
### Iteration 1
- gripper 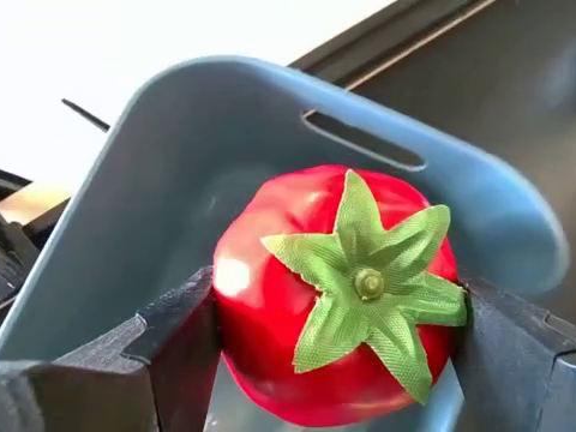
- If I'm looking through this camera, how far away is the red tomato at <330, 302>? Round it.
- 8 centimeters.

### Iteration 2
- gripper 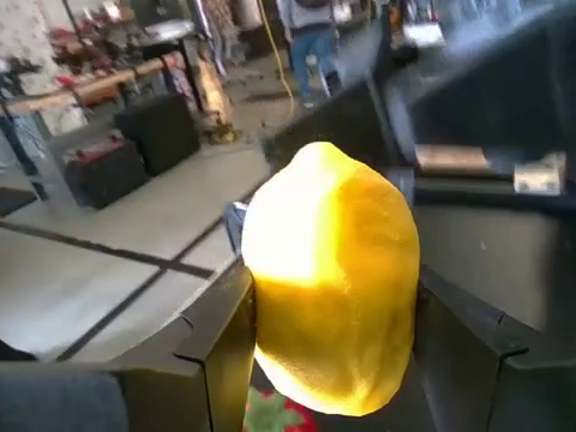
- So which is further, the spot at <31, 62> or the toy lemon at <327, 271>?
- The spot at <31, 62>.
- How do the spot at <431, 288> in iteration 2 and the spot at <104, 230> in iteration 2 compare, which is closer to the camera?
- The spot at <431, 288> in iteration 2.
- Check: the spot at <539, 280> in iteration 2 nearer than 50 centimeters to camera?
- Yep.

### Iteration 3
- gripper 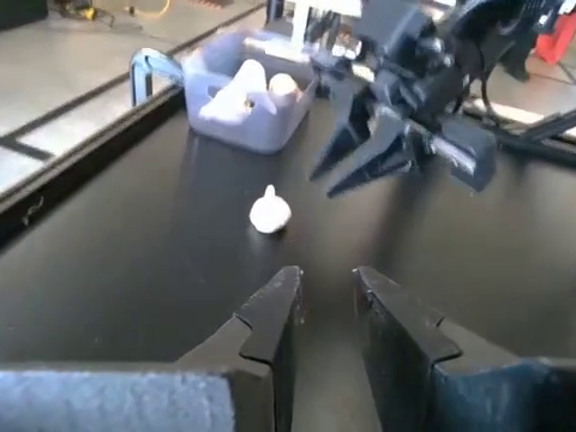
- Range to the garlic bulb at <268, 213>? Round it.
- 36 centimeters.
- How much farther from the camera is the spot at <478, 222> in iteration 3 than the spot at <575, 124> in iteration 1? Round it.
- 22 centimeters.

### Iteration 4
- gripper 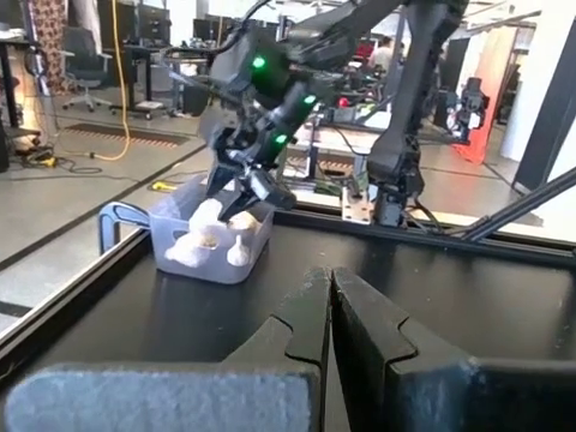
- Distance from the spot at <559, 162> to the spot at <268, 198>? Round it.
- 384 centimeters.
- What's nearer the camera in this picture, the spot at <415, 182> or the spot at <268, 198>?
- The spot at <268, 198>.
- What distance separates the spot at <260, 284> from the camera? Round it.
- 50 centimeters.
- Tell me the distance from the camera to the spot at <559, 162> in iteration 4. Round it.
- 338 centimeters.
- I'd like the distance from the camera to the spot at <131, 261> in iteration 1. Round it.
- 16 centimeters.
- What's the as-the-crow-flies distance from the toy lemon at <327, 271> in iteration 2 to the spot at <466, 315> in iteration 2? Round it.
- 3 centimeters.
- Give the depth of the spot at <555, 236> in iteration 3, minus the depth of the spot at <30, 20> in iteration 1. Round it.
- 20 centimeters.
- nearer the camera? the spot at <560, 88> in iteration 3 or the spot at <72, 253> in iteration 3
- The spot at <72, 253> in iteration 3.
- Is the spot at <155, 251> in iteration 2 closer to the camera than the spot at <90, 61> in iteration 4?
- Yep.
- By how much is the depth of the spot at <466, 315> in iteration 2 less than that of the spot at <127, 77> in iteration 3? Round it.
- 247 centimeters.
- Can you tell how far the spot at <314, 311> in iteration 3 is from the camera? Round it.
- 30 centimeters.
